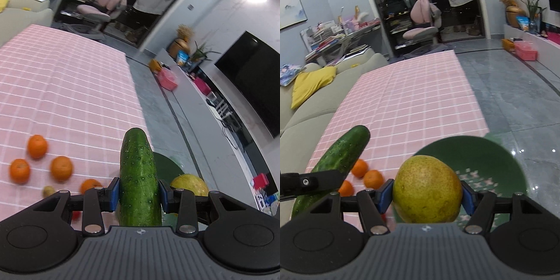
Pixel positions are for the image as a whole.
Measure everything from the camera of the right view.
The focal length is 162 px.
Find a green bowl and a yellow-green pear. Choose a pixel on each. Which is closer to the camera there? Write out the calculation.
Green bowl: at (489, 155), depth ≈ 25.9 cm
Yellow-green pear: at (427, 189), depth ≈ 10.0 cm
Depths: 10.0 < 25.9
Closer to the camera: yellow-green pear
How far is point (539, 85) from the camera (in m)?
1.08
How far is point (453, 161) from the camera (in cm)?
29.4
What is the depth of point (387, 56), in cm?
248.0
